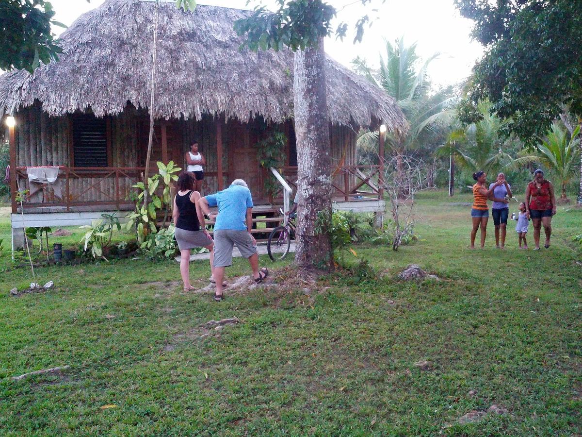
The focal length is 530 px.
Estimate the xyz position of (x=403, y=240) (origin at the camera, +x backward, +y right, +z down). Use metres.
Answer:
(-11.02, 2.34, 0.46)

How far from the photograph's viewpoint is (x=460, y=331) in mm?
5109

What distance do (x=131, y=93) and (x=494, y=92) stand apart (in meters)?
6.49

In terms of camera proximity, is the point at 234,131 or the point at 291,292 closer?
the point at 291,292

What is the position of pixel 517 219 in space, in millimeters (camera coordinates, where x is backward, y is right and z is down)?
(-10117, 4329, 14)

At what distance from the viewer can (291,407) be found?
12.0ft

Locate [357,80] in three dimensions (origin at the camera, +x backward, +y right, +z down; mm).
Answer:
(-12844, 1616, -3344)

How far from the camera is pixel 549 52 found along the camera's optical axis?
23.4 ft

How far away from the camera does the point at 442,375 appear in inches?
162

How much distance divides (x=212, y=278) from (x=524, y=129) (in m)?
5.40

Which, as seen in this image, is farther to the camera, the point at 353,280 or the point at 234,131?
the point at 234,131

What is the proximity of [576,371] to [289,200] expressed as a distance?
734 cm

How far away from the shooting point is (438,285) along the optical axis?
667 cm

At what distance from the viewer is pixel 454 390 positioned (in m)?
3.89

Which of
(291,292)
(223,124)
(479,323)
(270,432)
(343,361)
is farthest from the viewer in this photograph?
(223,124)

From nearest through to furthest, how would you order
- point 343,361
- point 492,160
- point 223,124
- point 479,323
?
point 343,361 → point 479,323 → point 223,124 → point 492,160

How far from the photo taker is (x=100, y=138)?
453 inches

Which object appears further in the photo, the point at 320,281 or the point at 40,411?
the point at 320,281

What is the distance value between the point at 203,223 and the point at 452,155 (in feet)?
59.7

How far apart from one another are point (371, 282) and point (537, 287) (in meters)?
2.15

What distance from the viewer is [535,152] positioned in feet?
67.4

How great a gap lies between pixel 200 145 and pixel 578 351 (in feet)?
30.6

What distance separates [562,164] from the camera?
760 inches
